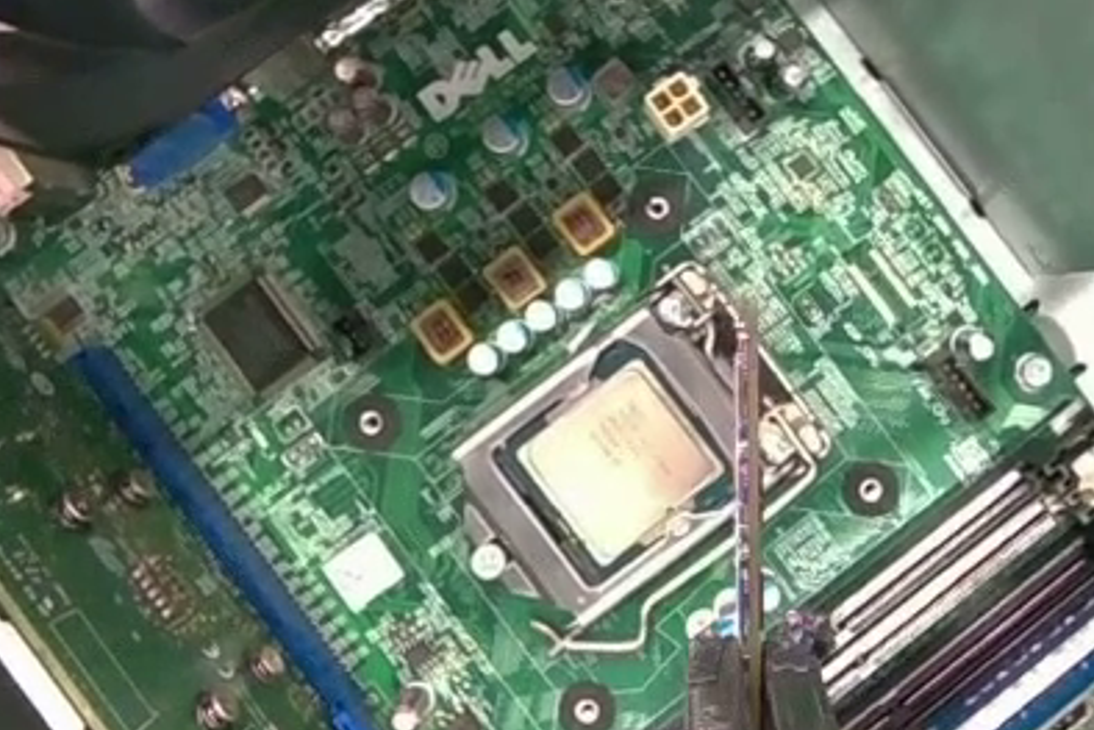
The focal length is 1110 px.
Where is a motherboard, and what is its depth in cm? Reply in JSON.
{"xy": [320, 426], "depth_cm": 23.0}
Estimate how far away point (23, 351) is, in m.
0.20
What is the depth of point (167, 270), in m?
0.23
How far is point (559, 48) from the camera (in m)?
0.24
